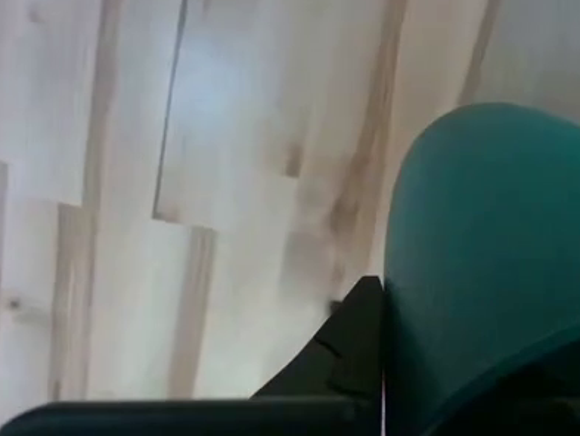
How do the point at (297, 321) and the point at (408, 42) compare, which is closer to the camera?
Comparing how far the point at (297, 321) and the point at (408, 42) are from the camera, the nearer is the point at (408, 42).

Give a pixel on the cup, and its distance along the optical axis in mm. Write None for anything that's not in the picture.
(576, 277), 61 millimetres

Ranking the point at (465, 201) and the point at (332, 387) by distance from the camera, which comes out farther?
In this photo, of the point at (465, 201) and the point at (332, 387), the more distant one is the point at (465, 201).

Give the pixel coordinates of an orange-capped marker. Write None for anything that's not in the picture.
None

